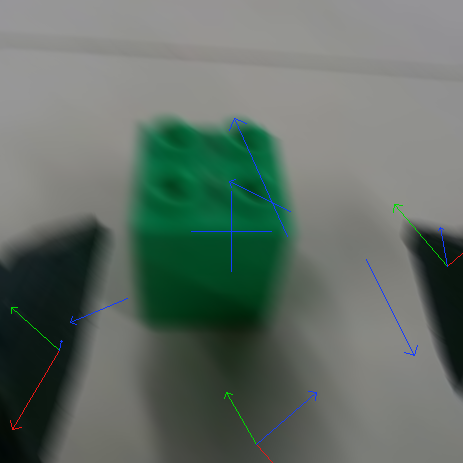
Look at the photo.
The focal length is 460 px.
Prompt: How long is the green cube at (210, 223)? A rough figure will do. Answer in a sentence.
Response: It's about 2 in long.

